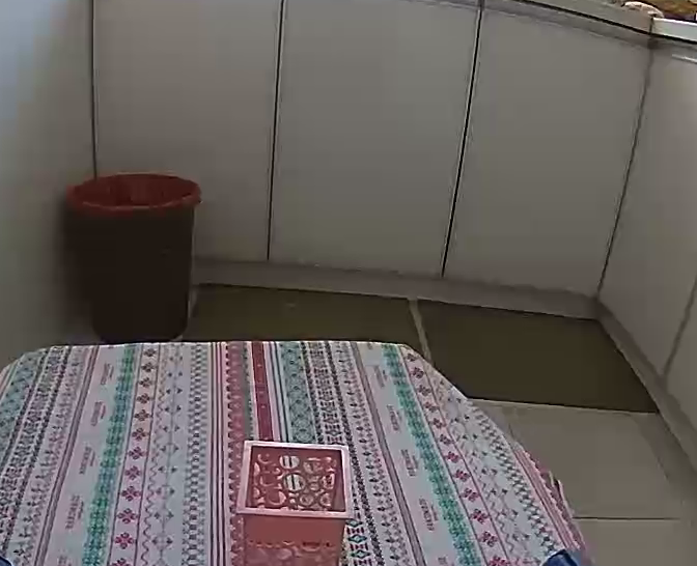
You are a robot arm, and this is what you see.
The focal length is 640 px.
Operator: How far from the camera would you say the pink latticed holder at [290, 525] is?
Robot: Around 40 centimeters.
Operator: From this vantage point, how far off is the point at [349, 432]?
Robot: 64 centimeters or so.
Operator: The point at [313, 64] vs the point at [14, 229], which is nearer the lens?
Robot: That would be the point at [14, 229].
Operator: How far off is the point at [497, 137] from whoever took this picture?
Robot: 136 centimeters or so.
Operator: Which is farther out, the point at [156, 347] or the point at [110, 472]?
Robot: The more distant is the point at [156, 347].
Operator: How long would a straight line from the point at [601, 52] to the pink latticed holder at [290, 525] be?
Robot: Around 126 centimeters, point to point.
Operator: What's the 3D distance the point at [156, 347] to the point at [14, 229]?
Robot: Close to 42 centimeters.
